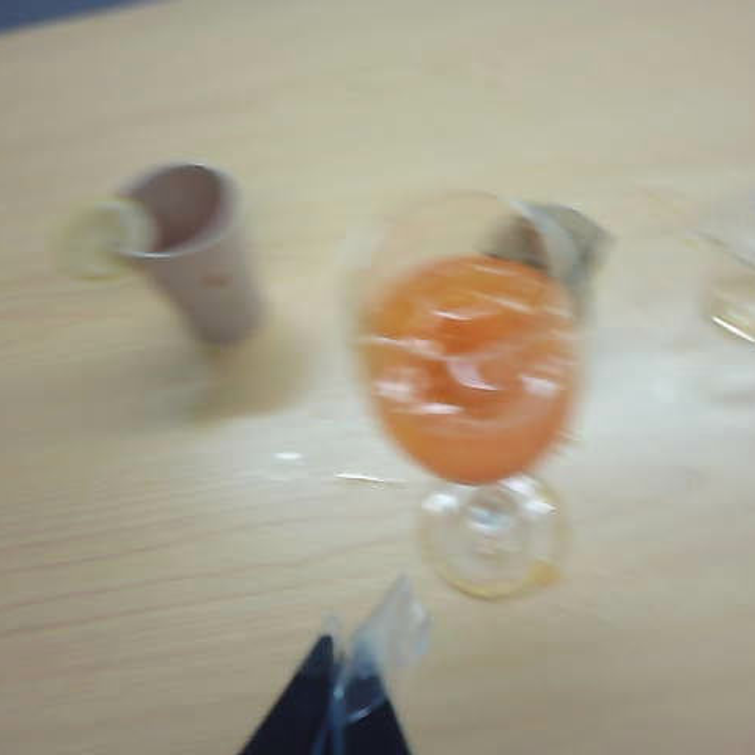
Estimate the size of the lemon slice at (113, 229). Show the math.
Physical span ≈ 5.3 cm
Edge pixels: (65, 273), (140, 206)
Span in the image = sqrt((140 - 65)^2 + (273 - 206)^2) = 101 px
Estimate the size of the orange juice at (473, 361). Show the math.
Physical span ≈ 7.6 cm
Edge pixels: (453, 259), (497, 479)
Span in the image = sqrt((497 - 453)^2 + (479 - 259)^2) = 224 px
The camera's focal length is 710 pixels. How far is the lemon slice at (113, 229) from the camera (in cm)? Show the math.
Distance = focal length * physical span / span in the image = 710 * 5.3 / 101 = 37.3 cm
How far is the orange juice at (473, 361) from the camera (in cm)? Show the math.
Distance = focal length * physical span / span in the image = 710 * 7.6 / 224 = 24.1 cm
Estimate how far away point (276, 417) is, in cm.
43.0
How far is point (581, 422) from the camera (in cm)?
40.1
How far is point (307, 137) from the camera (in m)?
0.565
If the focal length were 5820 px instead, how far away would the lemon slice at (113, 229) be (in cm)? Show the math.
Distance = focal length * physical span / span in the image = 5820 * 5.3 / 101 = 305.4 cm
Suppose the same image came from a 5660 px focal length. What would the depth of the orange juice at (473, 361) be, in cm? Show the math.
Distance = focal length * physical span / span in the image = 5660 * 7.6 / 224 = 192.0 cm
